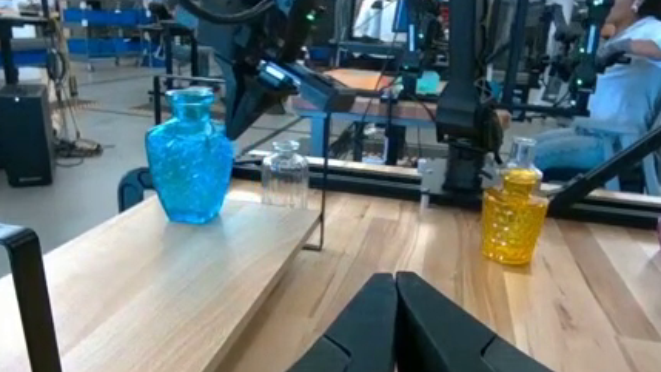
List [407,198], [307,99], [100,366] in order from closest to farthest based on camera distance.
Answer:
[100,366], [307,99], [407,198]

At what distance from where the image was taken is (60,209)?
9.508ft

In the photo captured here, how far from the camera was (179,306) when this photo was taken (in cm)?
36.8

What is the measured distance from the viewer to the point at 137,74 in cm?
536.8

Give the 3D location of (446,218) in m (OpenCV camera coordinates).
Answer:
(0.163, 0.046, 0.696)

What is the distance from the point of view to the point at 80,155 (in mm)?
3867

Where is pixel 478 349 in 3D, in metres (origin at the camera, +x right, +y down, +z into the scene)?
(0.021, 0.023, 0.067)

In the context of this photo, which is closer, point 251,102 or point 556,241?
point 251,102

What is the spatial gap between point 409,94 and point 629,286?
1.403 m

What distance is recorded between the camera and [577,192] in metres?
0.700

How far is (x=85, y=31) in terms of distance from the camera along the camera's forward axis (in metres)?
4.927

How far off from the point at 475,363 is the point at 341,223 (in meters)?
0.595

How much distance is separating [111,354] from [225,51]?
0.839ft

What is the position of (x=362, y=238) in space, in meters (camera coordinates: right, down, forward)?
(0.041, 0.065, 0.617)

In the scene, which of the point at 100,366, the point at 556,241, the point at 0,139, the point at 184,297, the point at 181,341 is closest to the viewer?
the point at 100,366

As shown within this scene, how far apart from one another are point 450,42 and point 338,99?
306 millimetres

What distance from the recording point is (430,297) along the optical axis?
89 millimetres

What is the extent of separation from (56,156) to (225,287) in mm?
3979

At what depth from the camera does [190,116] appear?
0.495 meters

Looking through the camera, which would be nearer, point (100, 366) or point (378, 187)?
point (100, 366)

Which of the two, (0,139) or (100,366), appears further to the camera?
(0,139)

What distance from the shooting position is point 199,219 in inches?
20.53
